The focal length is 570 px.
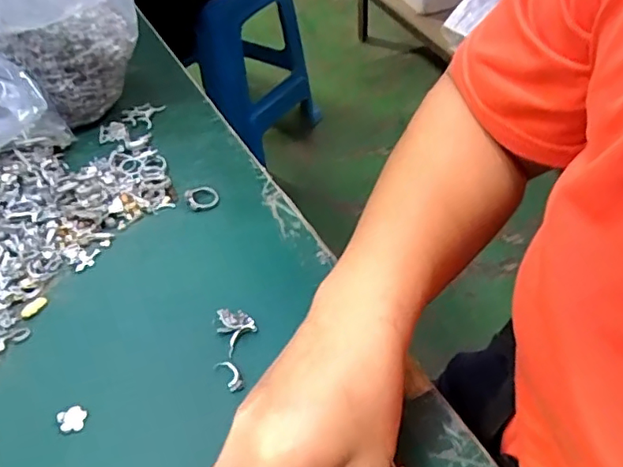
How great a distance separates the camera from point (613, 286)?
0.664ft

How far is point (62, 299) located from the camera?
389 millimetres

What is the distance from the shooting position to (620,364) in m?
0.20

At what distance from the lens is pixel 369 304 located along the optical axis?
0.873 ft

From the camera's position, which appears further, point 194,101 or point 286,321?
point 194,101

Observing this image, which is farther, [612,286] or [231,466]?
[231,466]

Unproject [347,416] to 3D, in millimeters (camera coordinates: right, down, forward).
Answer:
(15, 77, 239)

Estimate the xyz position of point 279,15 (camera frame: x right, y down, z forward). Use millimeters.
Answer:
(-72, -503, 1311)

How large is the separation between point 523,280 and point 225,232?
231 millimetres

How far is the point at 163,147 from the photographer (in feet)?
1.61

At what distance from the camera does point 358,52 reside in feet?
6.02

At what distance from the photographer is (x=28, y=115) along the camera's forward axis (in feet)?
1.39

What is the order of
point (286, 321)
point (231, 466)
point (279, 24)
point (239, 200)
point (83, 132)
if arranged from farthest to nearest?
point (279, 24) > point (83, 132) > point (239, 200) > point (286, 321) > point (231, 466)

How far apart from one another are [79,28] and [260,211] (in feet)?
0.67

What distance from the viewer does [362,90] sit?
5.530ft

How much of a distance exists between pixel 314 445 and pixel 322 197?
1.22 m

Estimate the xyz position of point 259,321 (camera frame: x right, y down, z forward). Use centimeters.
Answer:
(-3.3, 5.6, 36.5)

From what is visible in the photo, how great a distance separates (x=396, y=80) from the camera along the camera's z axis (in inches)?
67.53

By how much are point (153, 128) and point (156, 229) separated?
122 mm

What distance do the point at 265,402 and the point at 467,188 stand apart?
156 mm

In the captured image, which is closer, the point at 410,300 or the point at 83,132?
the point at 410,300

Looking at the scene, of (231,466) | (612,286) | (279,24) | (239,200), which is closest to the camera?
(612,286)

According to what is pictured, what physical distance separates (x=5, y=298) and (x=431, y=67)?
162.9cm
